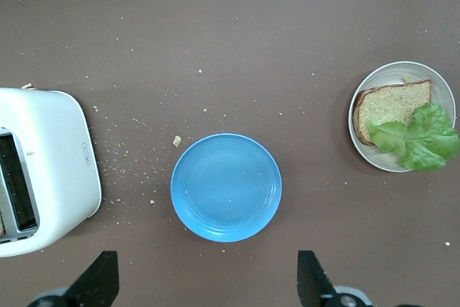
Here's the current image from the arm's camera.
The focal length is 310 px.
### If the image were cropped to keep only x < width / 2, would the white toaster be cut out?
no

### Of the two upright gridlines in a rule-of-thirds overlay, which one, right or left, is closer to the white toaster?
left

